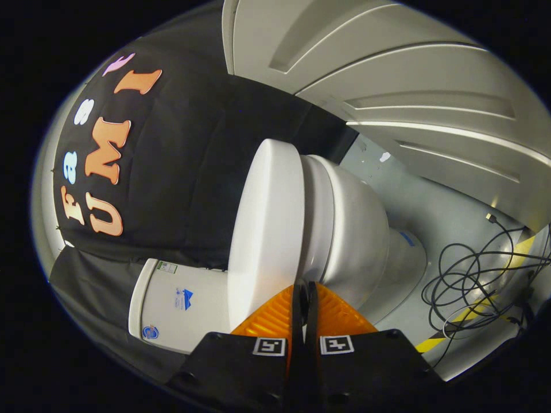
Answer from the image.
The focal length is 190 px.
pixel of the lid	267,229
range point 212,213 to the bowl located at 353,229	116.4 cm
